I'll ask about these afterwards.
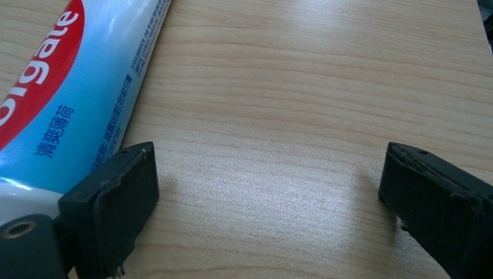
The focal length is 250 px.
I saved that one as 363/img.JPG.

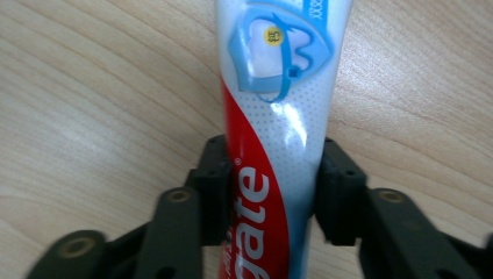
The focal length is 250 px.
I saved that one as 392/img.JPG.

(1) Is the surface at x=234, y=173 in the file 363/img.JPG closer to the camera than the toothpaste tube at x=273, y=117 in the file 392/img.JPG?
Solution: No
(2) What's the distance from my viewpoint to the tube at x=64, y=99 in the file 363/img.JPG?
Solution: ~8.3 centimetres
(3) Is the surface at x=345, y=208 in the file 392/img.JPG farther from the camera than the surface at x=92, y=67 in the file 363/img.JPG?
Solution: No
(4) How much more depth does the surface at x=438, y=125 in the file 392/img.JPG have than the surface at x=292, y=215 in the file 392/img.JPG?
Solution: ~3.5 centimetres
